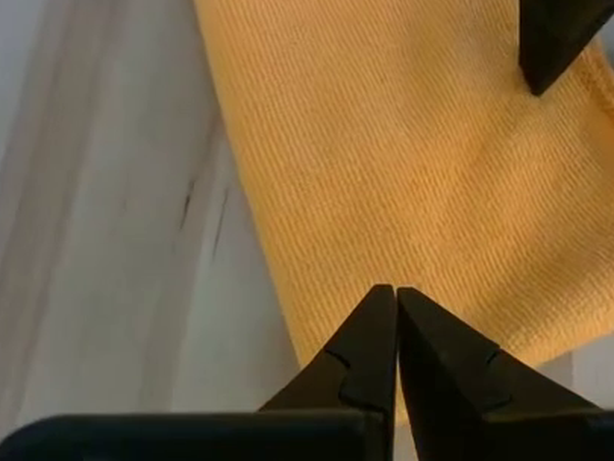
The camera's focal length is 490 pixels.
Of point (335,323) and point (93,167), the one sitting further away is point (93,167).
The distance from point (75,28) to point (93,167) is 55 millimeters.
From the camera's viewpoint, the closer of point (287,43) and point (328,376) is point (328,376).
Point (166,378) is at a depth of 161 millimeters.
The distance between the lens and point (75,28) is 188 millimeters.
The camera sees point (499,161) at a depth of 166 millimeters.
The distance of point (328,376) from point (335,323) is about 85 millimeters.
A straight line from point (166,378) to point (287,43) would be 121 millimeters long.
